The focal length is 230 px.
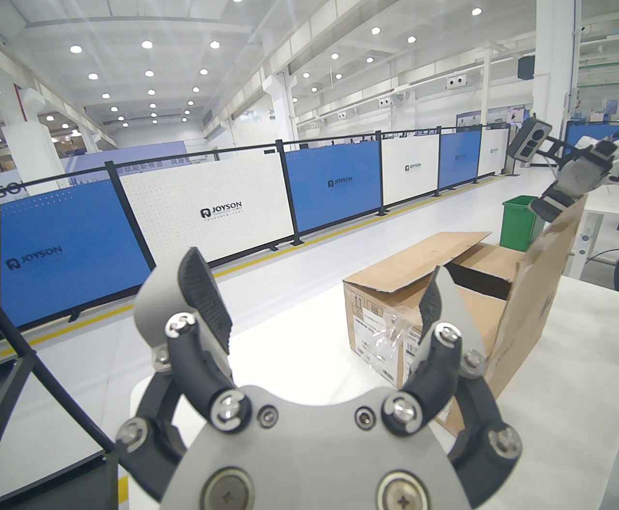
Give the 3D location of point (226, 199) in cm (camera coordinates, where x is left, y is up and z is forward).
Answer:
(85.9, 54.1, 221.6)

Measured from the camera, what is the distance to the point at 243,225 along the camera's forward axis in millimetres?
2380

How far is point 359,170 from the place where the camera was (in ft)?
9.56

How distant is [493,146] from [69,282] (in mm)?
6374

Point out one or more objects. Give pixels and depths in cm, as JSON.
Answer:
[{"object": "green bin", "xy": [520, 222], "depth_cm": 171.9}, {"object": "box", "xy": [387, 309], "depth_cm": 33.3}]

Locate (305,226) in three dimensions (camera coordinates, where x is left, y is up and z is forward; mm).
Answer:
(118, 338, 2773)

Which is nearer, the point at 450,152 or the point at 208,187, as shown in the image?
the point at 208,187

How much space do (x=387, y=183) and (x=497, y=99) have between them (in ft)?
13.90

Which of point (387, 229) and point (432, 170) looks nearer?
point (387, 229)

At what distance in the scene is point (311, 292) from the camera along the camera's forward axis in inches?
70.55

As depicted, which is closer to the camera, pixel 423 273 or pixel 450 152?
pixel 423 273

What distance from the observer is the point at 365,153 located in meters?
2.88

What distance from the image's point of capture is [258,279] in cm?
213.5

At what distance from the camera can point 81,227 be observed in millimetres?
1707

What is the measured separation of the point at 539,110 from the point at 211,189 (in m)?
6.01

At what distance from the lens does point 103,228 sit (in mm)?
1780

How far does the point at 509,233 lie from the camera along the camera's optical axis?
5.999 ft

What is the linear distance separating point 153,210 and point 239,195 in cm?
75.4
